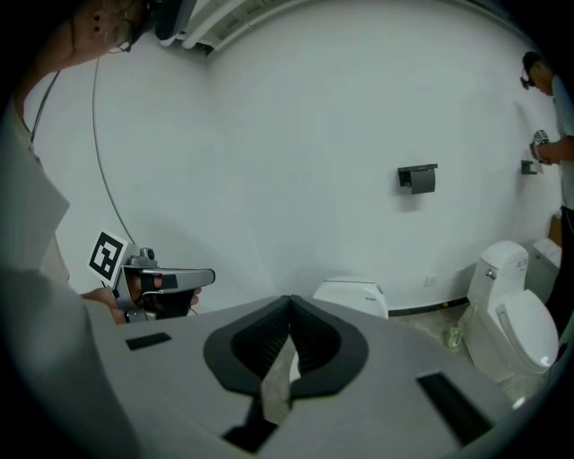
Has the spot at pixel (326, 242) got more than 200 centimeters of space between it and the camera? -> Nope.
